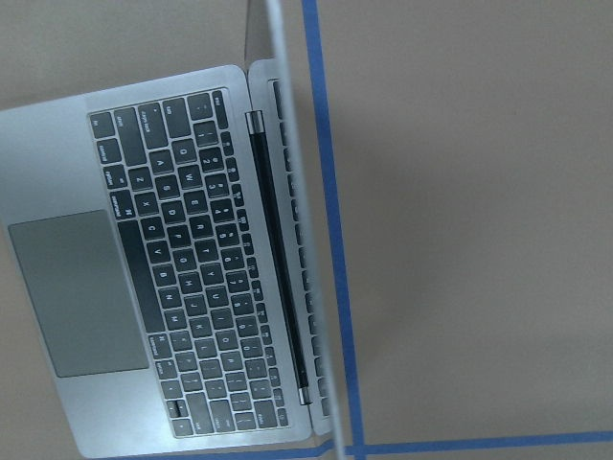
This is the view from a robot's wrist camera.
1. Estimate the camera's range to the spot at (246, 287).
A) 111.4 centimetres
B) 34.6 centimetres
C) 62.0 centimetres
B)
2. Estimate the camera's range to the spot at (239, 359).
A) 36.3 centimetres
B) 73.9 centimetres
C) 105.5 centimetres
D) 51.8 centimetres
A)
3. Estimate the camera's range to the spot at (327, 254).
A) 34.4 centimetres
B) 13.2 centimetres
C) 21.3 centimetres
A)
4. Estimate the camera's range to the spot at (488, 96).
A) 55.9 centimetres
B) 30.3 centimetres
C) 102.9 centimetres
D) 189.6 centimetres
B)
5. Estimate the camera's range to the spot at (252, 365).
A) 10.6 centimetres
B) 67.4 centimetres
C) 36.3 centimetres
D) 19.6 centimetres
C)
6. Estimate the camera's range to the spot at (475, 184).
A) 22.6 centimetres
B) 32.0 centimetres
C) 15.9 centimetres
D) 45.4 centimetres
B)
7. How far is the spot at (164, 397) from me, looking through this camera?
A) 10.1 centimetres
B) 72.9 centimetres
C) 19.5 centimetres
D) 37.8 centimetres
D)
